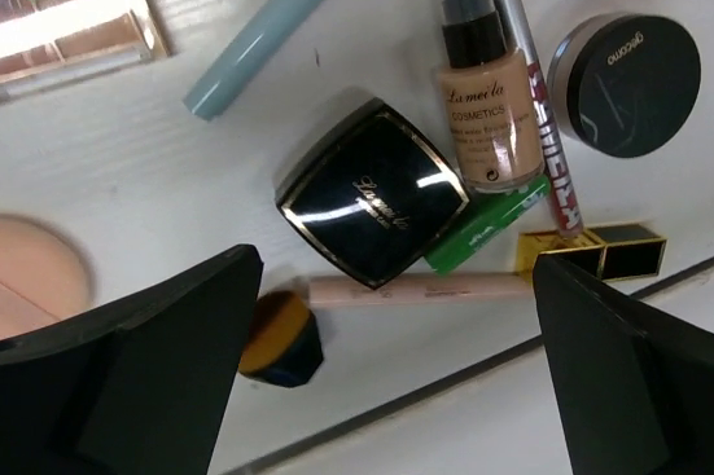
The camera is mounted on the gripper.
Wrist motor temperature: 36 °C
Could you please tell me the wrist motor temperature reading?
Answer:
The wrist motor temperature is 36 °C.
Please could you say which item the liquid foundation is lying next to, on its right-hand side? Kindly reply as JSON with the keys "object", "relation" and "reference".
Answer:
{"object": "liquid foundation", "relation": "next to", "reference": "silver and red pencil"}
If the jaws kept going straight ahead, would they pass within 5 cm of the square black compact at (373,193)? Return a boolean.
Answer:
True
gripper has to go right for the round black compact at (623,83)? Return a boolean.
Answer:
True
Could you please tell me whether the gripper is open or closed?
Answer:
It is open.
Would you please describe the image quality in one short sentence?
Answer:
The image is a little soft and grainy, with bright glare on some shiny surfaces.
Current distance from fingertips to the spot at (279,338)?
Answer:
9.8 cm
